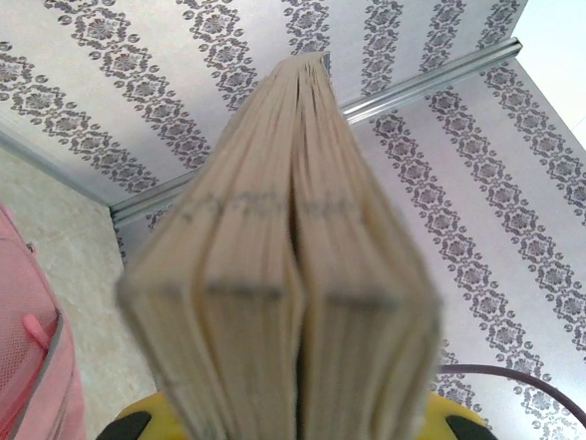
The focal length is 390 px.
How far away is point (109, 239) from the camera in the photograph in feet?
2.401

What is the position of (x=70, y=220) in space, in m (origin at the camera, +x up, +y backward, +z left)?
(-0.002, -0.627, 0.358)

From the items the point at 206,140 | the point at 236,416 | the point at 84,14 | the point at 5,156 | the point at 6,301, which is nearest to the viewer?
the point at 236,416

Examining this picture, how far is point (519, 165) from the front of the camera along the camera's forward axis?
789mm

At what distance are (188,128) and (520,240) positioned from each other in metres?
0.663

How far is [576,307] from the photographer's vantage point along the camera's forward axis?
2.297 ft

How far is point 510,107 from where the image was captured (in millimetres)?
827

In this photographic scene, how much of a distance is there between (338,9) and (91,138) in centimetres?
44.7

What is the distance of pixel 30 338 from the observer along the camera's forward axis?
29.4 cm

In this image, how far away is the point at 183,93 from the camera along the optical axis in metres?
0.640

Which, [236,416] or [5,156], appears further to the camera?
[5,156]

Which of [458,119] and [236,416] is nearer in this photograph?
[236,416]

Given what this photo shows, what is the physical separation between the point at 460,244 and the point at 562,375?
281 mm

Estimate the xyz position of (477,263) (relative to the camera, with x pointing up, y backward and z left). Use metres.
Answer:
(-0.084, -0.746, -0.355)

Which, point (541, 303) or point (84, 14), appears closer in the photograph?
point (84, 14)

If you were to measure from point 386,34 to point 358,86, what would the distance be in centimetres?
12.4

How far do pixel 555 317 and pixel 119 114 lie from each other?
2.729ft

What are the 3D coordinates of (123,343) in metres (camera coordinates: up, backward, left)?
(-0.200, -0.627, 0.274)

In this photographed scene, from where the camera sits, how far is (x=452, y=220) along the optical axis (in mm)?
776

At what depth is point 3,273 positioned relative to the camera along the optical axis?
283 millimetres

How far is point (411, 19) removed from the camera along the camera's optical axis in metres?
0.692

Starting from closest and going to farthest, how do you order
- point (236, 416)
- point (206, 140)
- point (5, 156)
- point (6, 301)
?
point (236, 416)
point (6, 301)
point (5, 156)
point (206, 140)

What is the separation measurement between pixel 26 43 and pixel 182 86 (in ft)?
0.700
